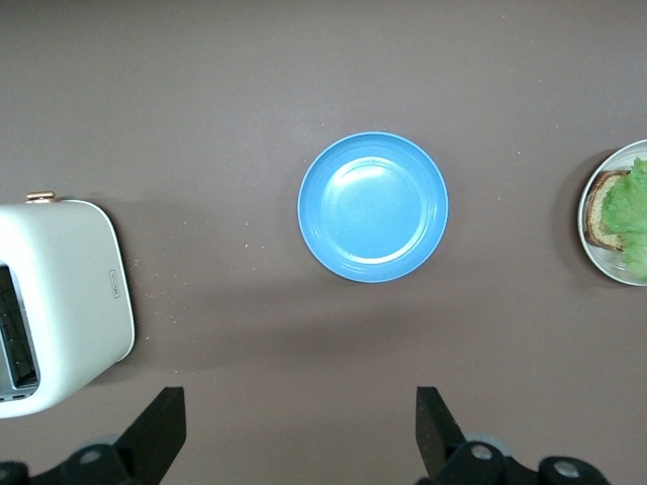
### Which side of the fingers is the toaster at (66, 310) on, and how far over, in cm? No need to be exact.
27 centimeters left, more or less.

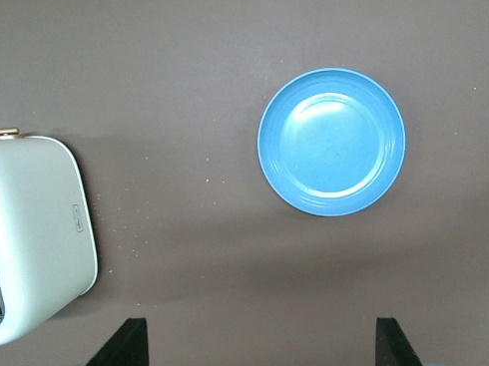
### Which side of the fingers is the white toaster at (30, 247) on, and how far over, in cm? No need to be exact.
27 centimeters left, more or less.

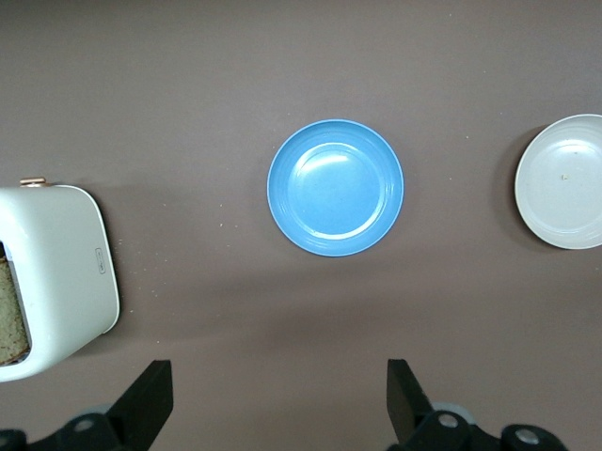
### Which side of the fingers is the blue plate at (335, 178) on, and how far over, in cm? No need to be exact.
6 centimeters right, more or less.

